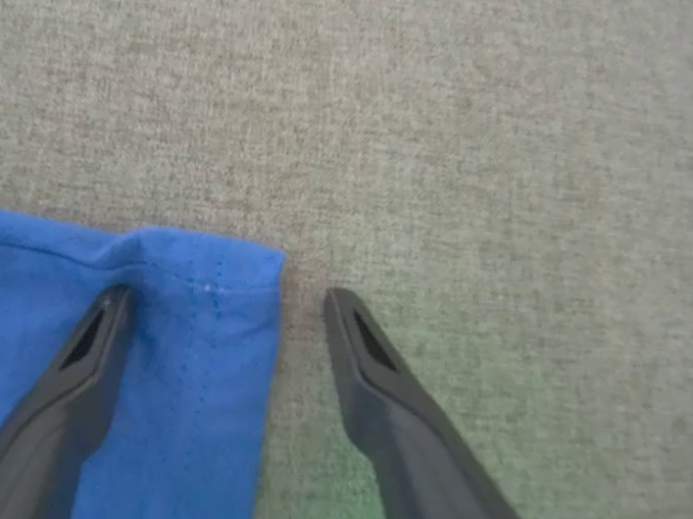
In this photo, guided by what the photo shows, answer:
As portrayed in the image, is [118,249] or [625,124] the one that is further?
[625,124]

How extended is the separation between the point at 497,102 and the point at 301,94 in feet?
0.161

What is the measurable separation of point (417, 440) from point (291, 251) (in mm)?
46

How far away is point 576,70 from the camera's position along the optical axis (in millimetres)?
143

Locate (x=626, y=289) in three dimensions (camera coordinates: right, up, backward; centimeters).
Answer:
(6.2, -0.7, -13.1)

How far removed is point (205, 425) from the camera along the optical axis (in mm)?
91

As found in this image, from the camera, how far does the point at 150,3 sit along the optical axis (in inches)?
4.31

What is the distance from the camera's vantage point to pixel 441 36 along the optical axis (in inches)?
5.21

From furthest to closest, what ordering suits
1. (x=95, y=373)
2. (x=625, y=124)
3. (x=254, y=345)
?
(x=625, y=124)
(x=254, y=345)
(x=95, y=373)

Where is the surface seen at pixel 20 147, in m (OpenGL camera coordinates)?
(-0.067, 0.023, -0.092)

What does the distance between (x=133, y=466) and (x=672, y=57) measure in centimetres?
17.4

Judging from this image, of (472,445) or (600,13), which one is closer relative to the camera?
(472,445)

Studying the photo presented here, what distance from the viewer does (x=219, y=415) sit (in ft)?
0.303

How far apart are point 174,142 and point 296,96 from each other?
1.21 inches

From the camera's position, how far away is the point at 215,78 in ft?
0.360

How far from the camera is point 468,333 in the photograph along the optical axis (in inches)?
4.52

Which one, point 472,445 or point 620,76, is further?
point 620,76

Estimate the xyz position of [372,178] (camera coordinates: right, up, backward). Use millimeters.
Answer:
(5, 18, -116)

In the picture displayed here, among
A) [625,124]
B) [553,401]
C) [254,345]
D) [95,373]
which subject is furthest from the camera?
[625,124]

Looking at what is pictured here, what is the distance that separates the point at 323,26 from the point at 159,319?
8.1cm

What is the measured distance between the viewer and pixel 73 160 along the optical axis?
0.095 metres

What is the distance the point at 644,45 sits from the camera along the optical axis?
15.5 cm

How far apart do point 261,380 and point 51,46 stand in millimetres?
87
